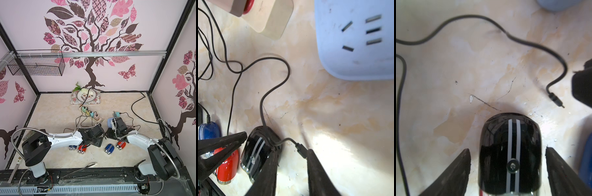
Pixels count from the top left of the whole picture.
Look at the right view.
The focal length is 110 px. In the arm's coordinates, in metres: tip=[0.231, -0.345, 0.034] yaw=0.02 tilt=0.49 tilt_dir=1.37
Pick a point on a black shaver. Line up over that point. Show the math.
Black shaver: at (510, 158)
Going straight down, the gripper lands at: (506, 156)
Error right in the picture ≈ 0.002 m
Error up in the picture ≈ 0.005 m
Picture right, in the arm's axes = (cos(yaw), sin(yaw)) = (cos(0.02), sin(0.02)) = (1.000, 0.020)
Picture up, in the arm's axes = (-sin(yaw), cos(yaw)) = (-0.020, 1.000)
Move = error right · picture right + error up · picture up = 0.002 · (1.000, 0.020) + 0.005 · (-0.020, 1.000) = (0.002, 0.005) m
Goal = tip + move = (0.231, -0.345) + (0.002, 0.005) = (0.233, -0.340) m
Distance to move = √(0.002² + 0.005²) = 0.005 m
Lined up already (within 0.02 m)? 0.005 < 0.02, so yes
